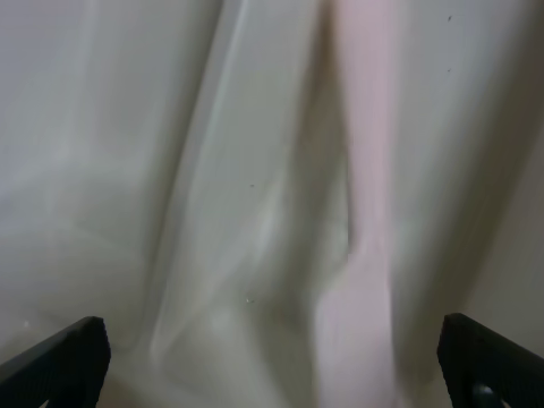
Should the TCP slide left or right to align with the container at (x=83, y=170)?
left
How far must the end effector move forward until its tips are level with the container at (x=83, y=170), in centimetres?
9.0
